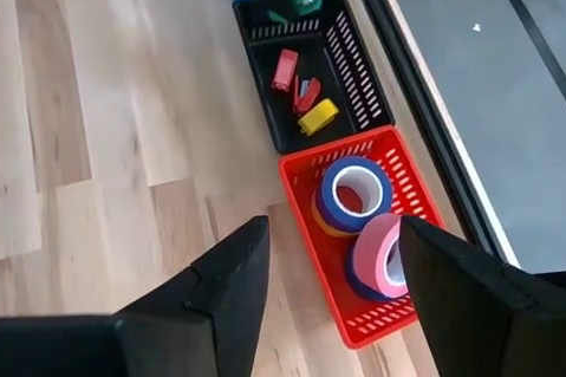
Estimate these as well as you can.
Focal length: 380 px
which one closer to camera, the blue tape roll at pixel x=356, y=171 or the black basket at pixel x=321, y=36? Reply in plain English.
The nearer to the camera, of the blue tape roll at pixel x=356, y=171 and the black basket at pixel x=321, y=36, is the blue tape roll.

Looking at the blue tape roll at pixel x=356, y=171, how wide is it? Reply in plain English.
The blue tape roll at pixel x=356, y=171 is roughly 6.3 cm across.

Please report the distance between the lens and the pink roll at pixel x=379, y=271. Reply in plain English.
The picture puts the pink roll at pixel x=379, y=271 at a depth of 28.2 cm.

